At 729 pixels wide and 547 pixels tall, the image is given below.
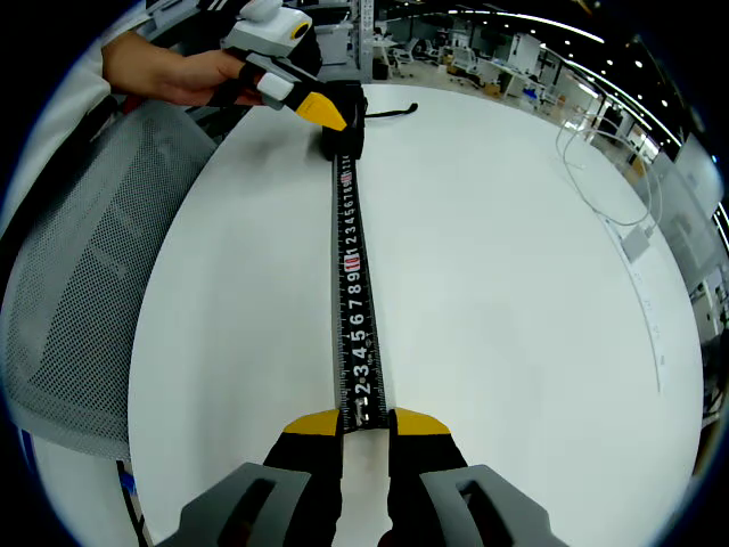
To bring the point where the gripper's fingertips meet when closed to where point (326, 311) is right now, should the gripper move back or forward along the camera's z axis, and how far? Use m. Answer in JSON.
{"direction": "forward", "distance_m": 0.031}

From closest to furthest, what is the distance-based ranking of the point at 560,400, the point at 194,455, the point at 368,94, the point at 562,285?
the point at 194,455, the point at 560,400, the point at 562,285, the point at 368,94

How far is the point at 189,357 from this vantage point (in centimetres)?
13.6

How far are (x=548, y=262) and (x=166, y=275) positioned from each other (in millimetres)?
358

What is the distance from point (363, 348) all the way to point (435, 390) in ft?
0.170

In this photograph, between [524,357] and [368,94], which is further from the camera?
[368,94]

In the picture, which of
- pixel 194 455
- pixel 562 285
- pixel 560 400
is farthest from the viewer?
pixel 562 285

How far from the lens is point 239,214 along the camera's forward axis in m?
0.198

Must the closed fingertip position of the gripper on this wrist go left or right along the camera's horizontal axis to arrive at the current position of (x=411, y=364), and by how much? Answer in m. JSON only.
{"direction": "right", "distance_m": 0.023}

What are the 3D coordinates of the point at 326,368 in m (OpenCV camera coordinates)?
(-0.025, 0.047, 0.139)

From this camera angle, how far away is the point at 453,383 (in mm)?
136

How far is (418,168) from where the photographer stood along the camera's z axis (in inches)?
9.09

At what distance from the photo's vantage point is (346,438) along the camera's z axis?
0.120 m

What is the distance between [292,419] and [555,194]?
14.98 inches

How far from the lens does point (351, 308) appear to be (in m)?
0.149

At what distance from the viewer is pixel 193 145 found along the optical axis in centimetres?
24.1

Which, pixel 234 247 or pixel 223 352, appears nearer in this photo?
pixel 223 352

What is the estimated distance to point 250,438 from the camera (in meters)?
0.116

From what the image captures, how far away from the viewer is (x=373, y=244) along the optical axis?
0.595 feet

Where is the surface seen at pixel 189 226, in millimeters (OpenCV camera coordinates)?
(-186, -67, 194)

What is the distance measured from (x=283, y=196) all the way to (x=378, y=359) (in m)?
0.173

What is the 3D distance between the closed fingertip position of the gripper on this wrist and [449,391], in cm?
4.7

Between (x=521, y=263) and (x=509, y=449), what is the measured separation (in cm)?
14.9

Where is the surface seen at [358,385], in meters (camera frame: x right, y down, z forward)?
(-0.005, 0.049, 0.118)

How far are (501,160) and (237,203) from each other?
330 mm

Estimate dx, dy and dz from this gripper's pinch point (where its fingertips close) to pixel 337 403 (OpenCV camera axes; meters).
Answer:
(-0.022, 0.004, 0.004)

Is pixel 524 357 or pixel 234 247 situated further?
pixel 234 247
